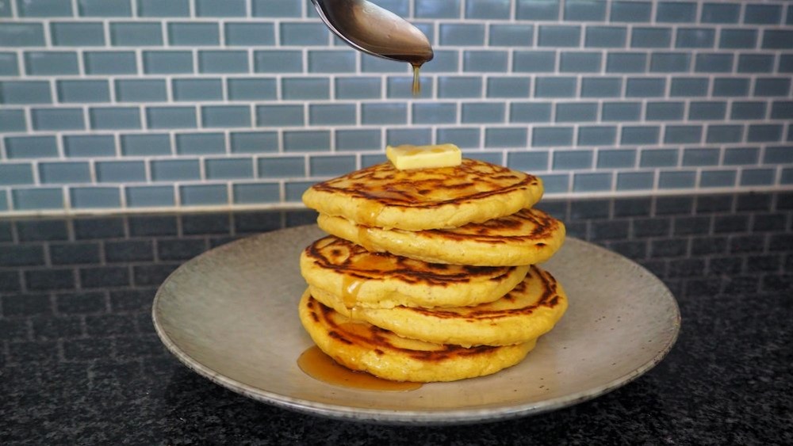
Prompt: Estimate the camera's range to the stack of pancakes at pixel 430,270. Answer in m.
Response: roughly 0.437 metres

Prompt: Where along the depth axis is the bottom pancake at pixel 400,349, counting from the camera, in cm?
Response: roughly 42.2 centimetres

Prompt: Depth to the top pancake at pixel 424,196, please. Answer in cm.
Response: roughly 44.7 centimetres

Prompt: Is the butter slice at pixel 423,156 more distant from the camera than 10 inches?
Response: yes

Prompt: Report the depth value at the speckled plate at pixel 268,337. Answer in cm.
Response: roughly 45.9 centimetres

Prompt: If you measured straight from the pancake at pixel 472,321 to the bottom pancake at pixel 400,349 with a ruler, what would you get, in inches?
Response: roughly 1.4 inches

